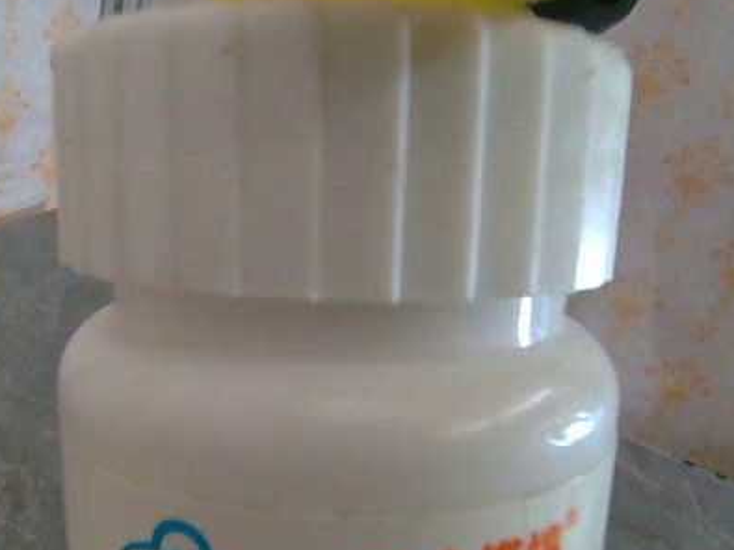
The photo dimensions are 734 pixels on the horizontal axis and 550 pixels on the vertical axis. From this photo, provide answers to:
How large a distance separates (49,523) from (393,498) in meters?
0.376

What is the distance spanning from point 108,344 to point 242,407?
14mm

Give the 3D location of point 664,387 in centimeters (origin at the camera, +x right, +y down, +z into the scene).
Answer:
(28.2, 10.8, 70.4)

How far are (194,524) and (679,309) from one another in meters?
0.697

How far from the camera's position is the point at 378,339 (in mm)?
51

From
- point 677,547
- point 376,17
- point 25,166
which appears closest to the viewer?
point 376,17

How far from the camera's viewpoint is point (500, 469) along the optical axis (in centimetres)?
5.0

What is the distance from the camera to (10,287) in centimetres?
55.9

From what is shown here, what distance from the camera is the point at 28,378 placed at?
18.33 inches

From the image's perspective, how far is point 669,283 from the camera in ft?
2.218

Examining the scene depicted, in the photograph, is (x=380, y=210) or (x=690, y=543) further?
(x=690, y=543)

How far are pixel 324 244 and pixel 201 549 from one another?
23mm

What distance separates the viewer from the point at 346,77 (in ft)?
0.151

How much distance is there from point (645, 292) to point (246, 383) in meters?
0.686

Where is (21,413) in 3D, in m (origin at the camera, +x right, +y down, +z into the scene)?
(-0.212, 0.085, 0.431)

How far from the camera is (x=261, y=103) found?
0.153 ft

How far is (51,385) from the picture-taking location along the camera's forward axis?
465 millimetres

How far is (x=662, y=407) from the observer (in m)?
0.710

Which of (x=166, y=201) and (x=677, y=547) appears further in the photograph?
(x=677, y=547)

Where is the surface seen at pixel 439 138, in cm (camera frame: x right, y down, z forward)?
(0.5, -0.9, 4.8)

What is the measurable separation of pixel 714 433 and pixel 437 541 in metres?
0.745

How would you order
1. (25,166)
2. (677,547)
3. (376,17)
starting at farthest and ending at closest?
1. (25,166)
2. (677,547)
3. (376,17)

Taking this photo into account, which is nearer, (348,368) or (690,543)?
(348,368)
